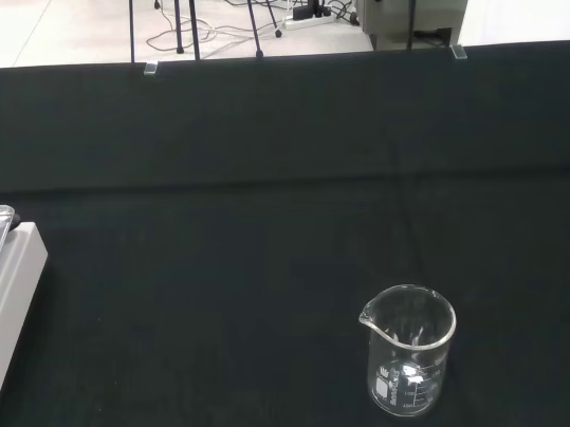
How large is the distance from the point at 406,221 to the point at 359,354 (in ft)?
0.64

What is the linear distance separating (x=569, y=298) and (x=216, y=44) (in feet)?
7.25

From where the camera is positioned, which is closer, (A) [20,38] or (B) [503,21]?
(B) [503,21]

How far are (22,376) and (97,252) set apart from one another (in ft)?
0.53

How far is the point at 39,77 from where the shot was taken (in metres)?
1.00

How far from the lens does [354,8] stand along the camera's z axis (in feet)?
9.09

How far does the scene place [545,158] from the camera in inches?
32.35

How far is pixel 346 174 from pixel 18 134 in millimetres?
450

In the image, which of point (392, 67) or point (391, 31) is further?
point (391, 31)

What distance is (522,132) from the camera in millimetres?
865

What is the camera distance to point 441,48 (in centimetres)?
105.0

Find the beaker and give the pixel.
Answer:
[406,350]

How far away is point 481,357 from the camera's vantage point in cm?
59.6

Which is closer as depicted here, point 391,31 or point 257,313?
point 257,313

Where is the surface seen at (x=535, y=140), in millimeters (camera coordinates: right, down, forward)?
(330, -97, 852)

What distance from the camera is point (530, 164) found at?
0.81 metres

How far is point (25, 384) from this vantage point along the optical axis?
1.929 feet

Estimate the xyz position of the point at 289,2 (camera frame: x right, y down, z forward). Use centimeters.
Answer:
(1.9, -95.5, 291.8)
